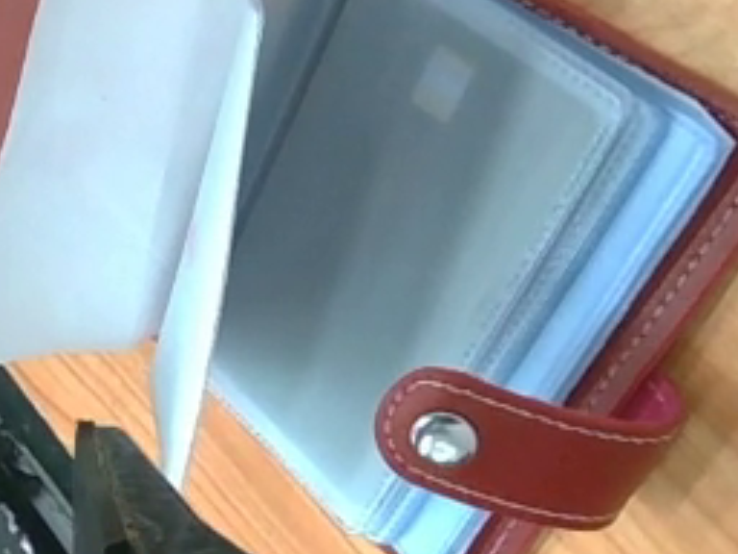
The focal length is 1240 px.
Query: Which one is farther, camera-wise: the spot at (38, 416) or the spot at (549, 229)?
Result: the spot at (38, 416)
Query: Say the depth of the spot at (526, 67).
Result: 206 mm
Query: The spot at (557, 7) is how far from the camera?
Result: 212 mm
Query: Give me the depth of the spot at (67, 295).
Result: 231 mm
